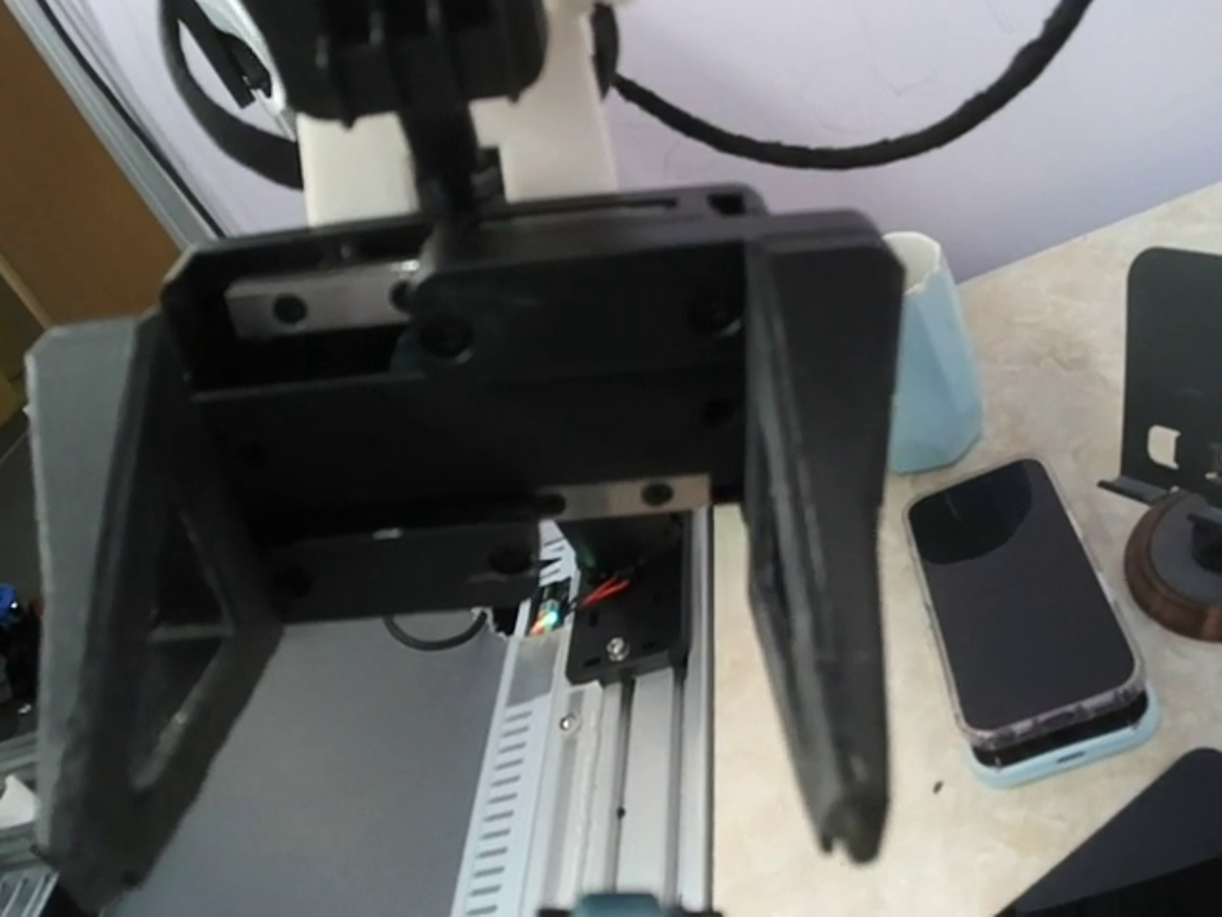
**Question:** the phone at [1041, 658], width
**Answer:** 0.072 metres.

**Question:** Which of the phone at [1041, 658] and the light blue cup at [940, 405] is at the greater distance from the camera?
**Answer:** The light blue cup.

